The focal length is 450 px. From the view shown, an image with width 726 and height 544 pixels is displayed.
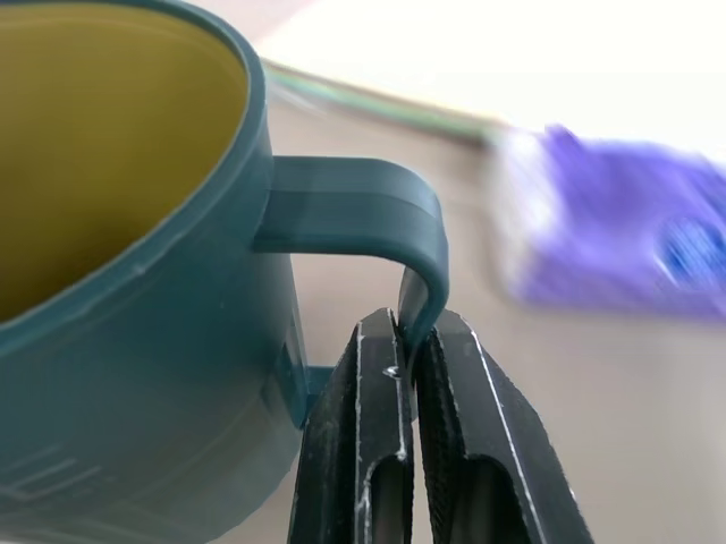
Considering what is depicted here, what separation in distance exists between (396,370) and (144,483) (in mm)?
46

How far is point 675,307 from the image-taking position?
0.174 metres

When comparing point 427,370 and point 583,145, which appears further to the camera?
point 583,145

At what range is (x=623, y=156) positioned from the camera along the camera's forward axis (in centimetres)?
16.5

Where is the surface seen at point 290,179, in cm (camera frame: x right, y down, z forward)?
(-1.1, -1.5, 7.3)

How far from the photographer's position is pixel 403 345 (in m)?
0.078

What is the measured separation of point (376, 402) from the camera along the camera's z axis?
64 millimetres

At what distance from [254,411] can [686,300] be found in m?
0.169

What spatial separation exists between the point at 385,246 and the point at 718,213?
16.4 cm

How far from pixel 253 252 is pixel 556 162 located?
0.145 meters

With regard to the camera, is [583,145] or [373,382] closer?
[373,382]

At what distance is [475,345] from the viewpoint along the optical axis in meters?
0.075

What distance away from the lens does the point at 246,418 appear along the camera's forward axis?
0.085 metres

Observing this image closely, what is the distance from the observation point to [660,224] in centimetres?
16.2

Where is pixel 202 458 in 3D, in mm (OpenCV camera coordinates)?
(-28, 34, 81)

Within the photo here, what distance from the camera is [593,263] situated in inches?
6.36

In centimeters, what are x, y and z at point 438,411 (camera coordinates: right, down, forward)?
(1.2, 2.1, 6.7)

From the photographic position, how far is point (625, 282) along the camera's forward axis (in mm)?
166

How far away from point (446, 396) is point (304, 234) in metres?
0.032

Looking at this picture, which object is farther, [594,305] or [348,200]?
[594,305]
